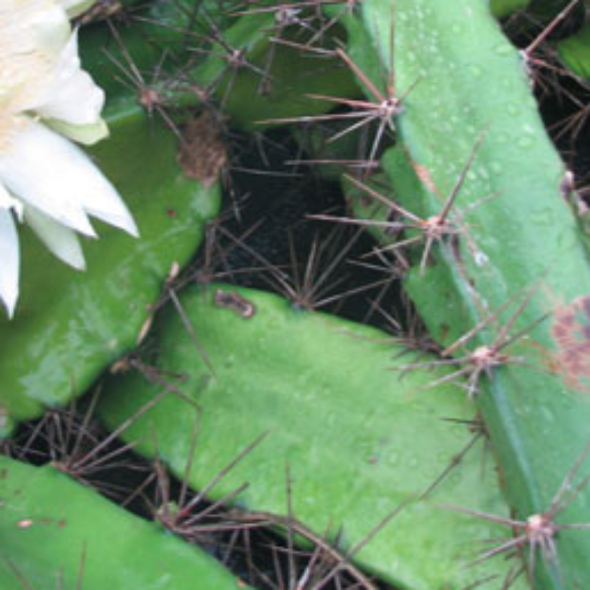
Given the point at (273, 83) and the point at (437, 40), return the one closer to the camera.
the point at (437, 40)
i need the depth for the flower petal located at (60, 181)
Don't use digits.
forty-three centimetres
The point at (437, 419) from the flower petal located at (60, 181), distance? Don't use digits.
twelve centimetres
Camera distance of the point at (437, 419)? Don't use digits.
forty-six centimetres
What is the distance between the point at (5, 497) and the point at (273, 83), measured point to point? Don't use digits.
fourteen centimetres
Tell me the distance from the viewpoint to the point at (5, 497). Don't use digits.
forty-six centimetres
